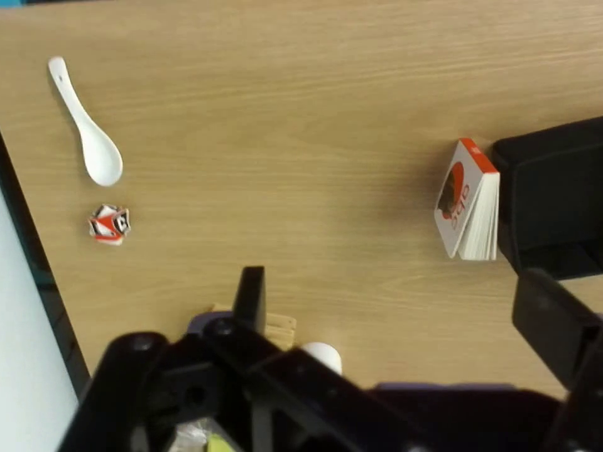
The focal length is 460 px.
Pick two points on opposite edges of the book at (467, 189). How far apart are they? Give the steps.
Actual size ≈ 12.4 cm
Edge pixels: (463, 260), (470, 138)
Size in pixels = √((470 - 463)² + (260 - 138)²) = 122 px
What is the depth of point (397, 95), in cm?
46.5
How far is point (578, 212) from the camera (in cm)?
49.9
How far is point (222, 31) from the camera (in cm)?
45.4
